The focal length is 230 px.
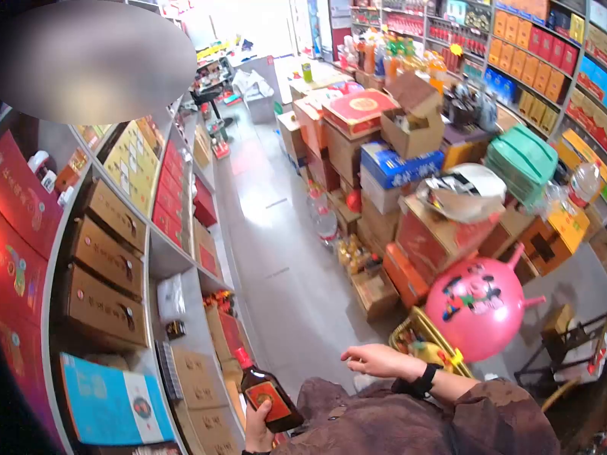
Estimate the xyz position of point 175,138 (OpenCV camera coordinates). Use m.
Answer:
(-0.975, -0.652, 1.461)

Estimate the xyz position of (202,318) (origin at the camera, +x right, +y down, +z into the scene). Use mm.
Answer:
(-457, 394, 902)

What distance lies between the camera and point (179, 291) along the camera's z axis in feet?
3.126

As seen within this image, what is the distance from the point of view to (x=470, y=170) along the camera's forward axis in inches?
25.83

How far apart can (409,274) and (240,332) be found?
38.68 inches

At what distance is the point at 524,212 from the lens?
2.387 feet

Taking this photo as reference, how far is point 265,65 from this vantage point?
246.5 cm

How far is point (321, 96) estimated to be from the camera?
1145 millimetres

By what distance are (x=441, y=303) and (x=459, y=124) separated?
0.798 m

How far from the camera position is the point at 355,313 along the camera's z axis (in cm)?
141.8

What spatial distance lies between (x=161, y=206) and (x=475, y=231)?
132.0 cm

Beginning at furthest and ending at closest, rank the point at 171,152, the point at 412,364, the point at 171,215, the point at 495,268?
the point at 171,152, the point at 171,215, the point at 495,268, the point at 412,364

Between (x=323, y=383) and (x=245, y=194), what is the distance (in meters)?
1.939

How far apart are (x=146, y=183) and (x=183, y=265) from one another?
424 millimetres

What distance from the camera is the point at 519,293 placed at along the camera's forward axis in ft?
1.636

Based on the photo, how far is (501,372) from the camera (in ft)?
3.076

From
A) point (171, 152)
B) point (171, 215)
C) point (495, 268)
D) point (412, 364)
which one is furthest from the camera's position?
point (171, 152)

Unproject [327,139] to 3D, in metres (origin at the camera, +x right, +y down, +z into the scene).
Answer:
(0.119, -0.461, 1.162)

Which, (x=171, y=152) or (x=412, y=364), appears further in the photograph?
(x=171, y=152)

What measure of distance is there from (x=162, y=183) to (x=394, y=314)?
148.7cm

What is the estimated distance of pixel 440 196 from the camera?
2.108 ft
